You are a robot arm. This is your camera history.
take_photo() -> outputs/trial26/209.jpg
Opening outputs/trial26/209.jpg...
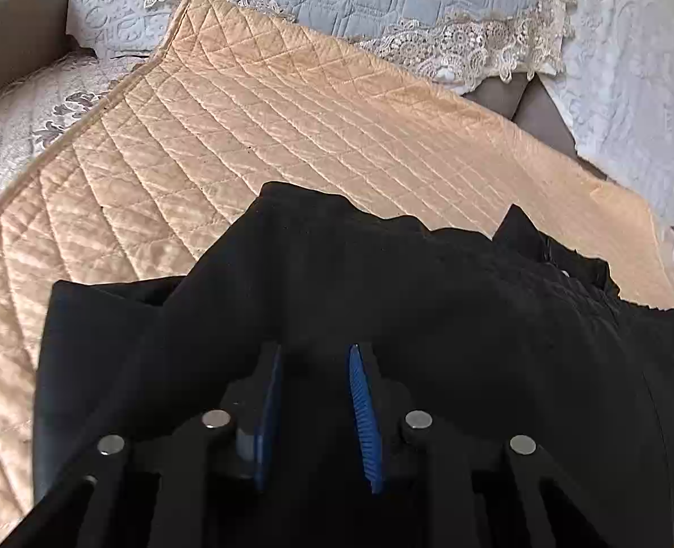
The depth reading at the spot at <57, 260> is 12.1 centimetres.
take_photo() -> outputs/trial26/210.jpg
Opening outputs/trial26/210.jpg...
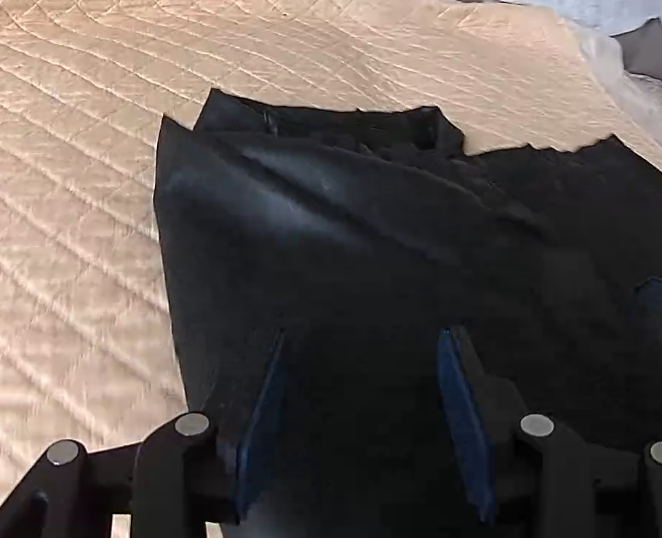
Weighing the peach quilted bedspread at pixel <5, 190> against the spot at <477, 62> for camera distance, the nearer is the peach quilted bedspread at pixel <5, 190>.
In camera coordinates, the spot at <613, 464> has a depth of 6.7 centimetres.
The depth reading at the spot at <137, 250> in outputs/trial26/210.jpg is 20.4 centimetres.
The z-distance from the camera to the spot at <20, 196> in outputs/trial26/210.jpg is 20.6 centimetres.
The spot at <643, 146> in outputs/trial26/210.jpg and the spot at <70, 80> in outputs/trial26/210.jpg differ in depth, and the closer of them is the spot at <70, 80> in outputs/trial26/210.jpg.
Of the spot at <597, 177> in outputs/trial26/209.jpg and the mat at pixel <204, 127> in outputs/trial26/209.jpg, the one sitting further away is the spot at <597, 177> in outputs/trial26/209.jpg.
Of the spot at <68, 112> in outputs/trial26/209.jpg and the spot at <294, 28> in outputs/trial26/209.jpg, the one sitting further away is the spot at <294, 28> in outputs/trial26/209.jpg.
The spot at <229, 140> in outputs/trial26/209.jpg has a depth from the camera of 23.7 centimetres.
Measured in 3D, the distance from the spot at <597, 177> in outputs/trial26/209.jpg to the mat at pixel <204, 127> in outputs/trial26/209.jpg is 64.9 centimetres.
